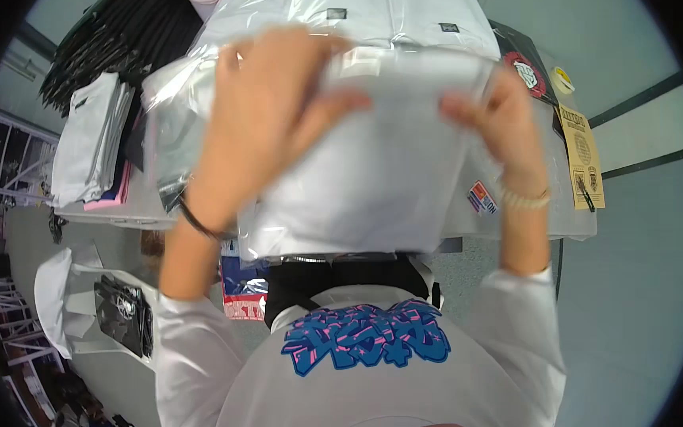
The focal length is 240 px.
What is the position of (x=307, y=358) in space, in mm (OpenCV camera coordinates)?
(-33, 138, 201)

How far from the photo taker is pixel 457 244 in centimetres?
95.1

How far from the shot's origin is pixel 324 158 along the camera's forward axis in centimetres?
19.8

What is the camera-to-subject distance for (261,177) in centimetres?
14.3

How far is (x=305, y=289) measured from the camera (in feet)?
1.78

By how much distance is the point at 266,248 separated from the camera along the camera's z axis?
397 millimetres

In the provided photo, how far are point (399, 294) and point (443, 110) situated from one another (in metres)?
0.41

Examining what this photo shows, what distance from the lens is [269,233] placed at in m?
0.40

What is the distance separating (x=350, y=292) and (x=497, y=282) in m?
0.30

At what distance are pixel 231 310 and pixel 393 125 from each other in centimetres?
109.7

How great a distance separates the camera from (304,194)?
0.24 m

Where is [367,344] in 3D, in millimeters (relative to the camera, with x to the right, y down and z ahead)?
(27, 129, 216)

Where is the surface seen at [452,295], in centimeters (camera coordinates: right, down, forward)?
(53.2, 38.7, 103.6)

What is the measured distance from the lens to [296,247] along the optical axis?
15.78 inches

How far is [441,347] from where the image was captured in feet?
0.66
